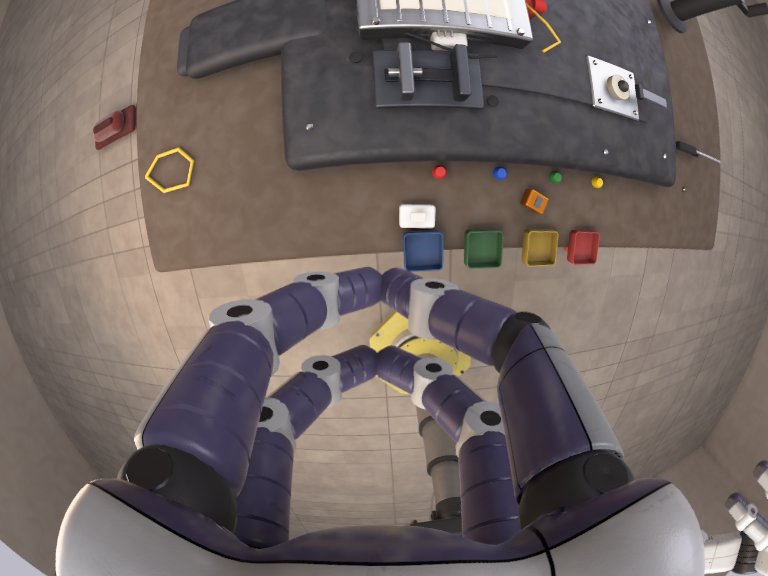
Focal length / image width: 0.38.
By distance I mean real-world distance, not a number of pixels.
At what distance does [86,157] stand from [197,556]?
2.494 meters

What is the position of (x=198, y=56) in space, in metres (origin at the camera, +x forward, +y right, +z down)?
(0.386, -0.387, -0.482)

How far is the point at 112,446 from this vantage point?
7.338 ft

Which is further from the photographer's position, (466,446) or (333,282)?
(333,282)

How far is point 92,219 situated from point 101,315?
76.9 centimetres

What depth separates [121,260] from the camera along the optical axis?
4.574ft

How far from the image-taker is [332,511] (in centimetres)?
231.7

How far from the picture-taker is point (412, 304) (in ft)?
0.500

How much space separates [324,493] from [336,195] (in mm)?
2649

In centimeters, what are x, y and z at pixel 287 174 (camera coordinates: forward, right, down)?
(55.0, -19.8, -23.3)

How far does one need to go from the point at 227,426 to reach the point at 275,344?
0.060m

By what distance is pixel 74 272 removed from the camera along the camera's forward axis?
1412 mm

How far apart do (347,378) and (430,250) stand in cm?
46.2

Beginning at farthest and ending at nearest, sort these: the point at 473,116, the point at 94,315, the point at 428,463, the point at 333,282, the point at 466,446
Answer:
the point at 94,315, the point at 428,463, the point at 473,116, the point at 333,282, the point at 466,446

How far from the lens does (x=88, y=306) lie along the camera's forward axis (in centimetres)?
151.7

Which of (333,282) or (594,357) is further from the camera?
(594,357)

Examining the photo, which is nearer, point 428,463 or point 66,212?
point 428,463

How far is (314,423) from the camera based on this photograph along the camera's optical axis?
1.819 meters

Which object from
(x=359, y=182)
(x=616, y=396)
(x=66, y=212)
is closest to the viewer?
(x=359, y=182)

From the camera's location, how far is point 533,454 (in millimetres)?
57

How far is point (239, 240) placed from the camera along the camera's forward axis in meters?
0.597

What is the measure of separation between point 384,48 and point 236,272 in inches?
53.05

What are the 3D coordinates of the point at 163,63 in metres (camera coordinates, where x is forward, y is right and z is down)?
(0.425, -0.549, -0.559)
